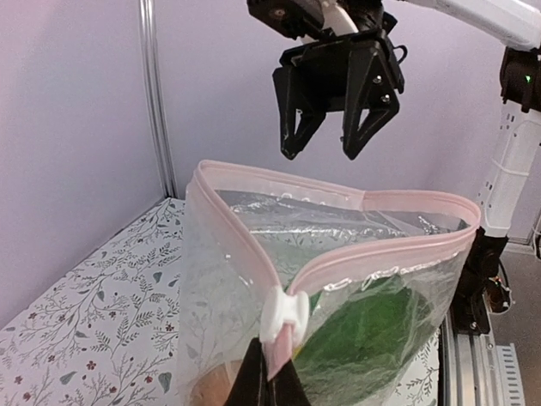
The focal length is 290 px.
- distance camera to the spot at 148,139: 74.6 centimetres
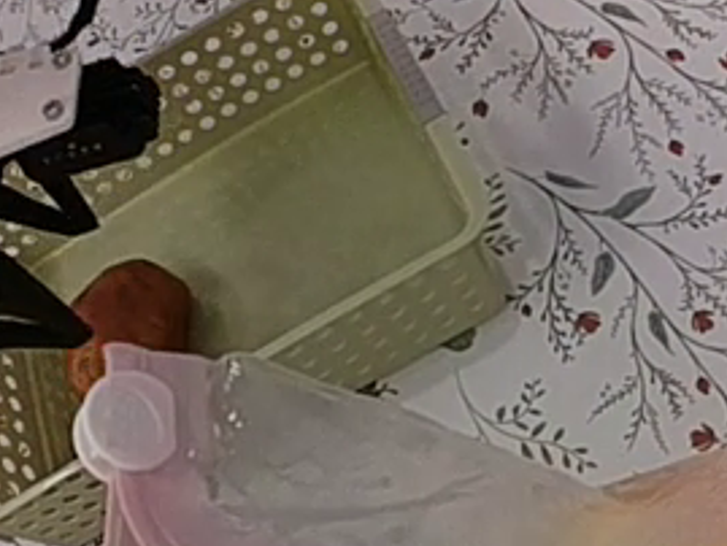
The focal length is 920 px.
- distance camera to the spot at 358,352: 40.8 centimetres
